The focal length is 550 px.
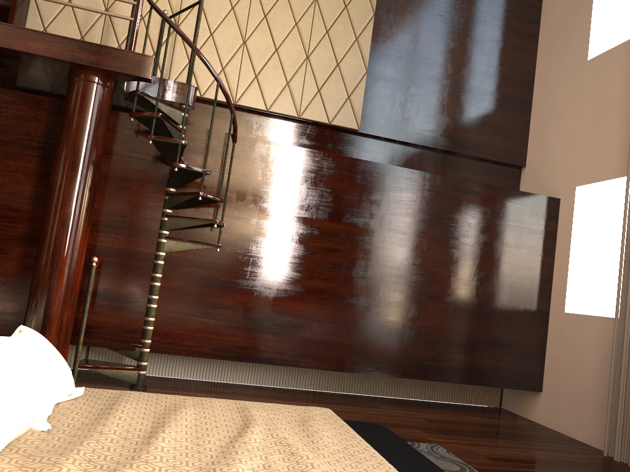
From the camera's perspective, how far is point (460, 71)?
5.58 m

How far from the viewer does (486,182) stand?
5.65m

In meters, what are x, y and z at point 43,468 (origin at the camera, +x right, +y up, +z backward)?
(-0.68, -0.58, -1.36)

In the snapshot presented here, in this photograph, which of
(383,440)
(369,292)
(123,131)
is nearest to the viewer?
(383,440)

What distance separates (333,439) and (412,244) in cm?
287

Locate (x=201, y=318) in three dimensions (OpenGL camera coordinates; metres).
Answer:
(-0.88, -0.64, -4.23)

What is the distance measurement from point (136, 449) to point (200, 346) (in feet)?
8.66

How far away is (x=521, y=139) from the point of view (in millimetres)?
5707

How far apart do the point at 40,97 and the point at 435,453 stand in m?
3.73

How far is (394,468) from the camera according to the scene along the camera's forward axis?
70.9 inches

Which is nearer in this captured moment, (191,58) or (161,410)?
(161,410)

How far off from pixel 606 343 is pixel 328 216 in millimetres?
2410

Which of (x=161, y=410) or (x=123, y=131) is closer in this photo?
(x=161, y=410)

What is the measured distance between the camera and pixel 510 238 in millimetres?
4935

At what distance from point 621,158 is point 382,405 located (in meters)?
2.85

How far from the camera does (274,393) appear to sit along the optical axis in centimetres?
465

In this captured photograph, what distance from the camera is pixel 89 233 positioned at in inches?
160

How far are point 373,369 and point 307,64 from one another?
2.85 m

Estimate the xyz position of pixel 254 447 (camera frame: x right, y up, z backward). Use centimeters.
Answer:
(-20, -69, -177)

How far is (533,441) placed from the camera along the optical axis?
416cm

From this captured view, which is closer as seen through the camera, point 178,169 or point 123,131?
point 178,169

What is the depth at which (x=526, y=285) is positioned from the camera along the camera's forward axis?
495cm

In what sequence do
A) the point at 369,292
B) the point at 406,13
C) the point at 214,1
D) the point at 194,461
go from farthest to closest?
the point at 406,13 > the point at 214,1 > the point at 369,292 > the point at 194,461
